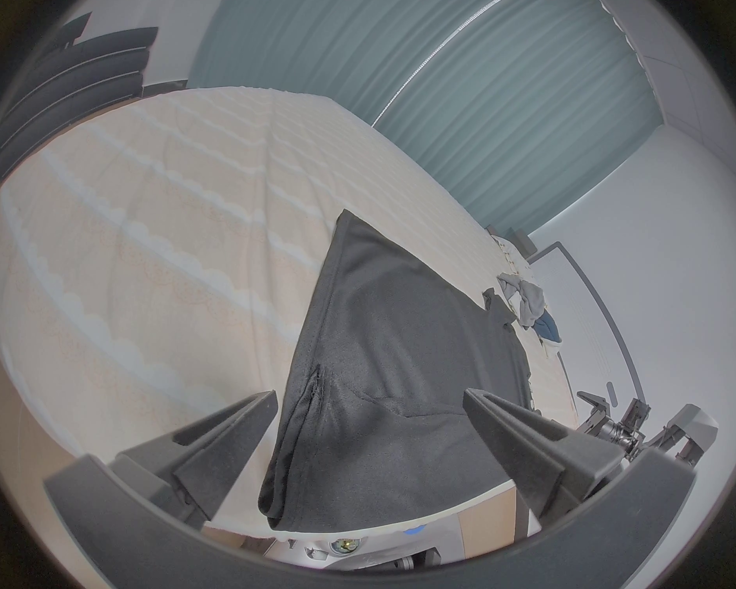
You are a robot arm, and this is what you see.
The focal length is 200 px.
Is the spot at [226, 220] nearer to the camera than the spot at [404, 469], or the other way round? the spot at [404, 469]
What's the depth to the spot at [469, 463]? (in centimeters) 16.7cm
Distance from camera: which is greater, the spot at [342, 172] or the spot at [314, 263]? the spot at [342, 172]
